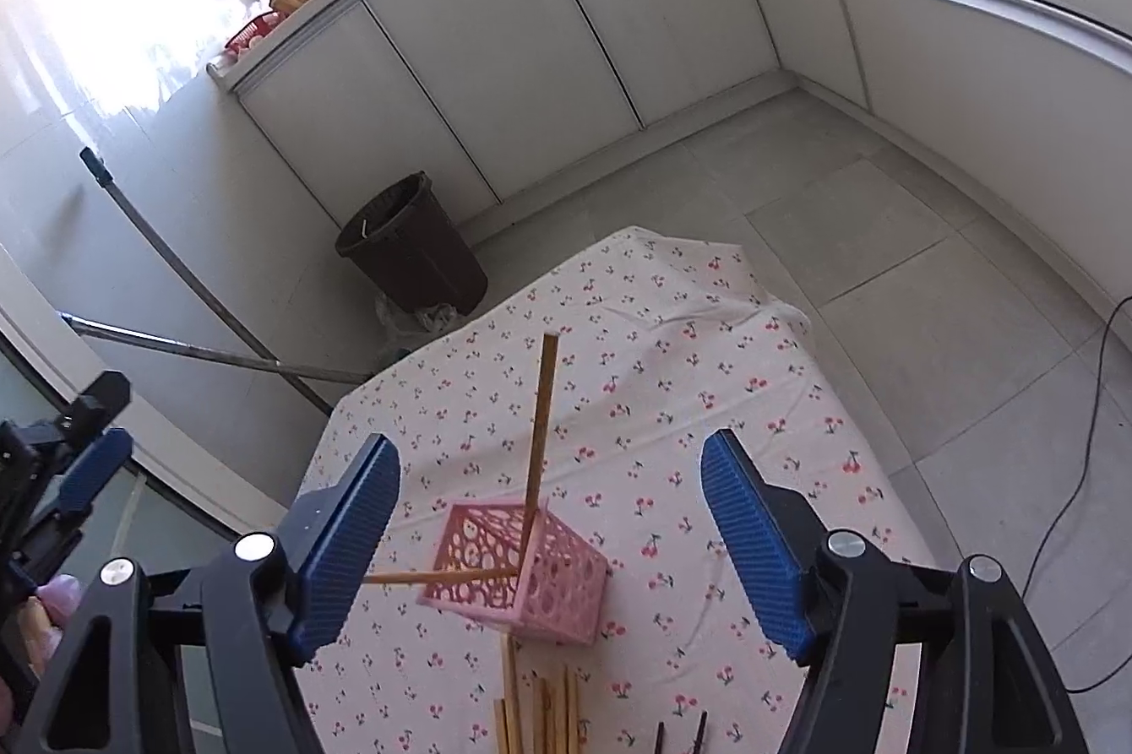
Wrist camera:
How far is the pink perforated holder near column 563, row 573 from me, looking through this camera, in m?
roughly 0.285m
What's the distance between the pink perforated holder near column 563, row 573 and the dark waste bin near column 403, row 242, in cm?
roughly 85.2cm
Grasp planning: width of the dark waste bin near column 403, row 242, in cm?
roughly 21.5cm
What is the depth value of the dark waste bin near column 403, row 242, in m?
roughly 1.022m
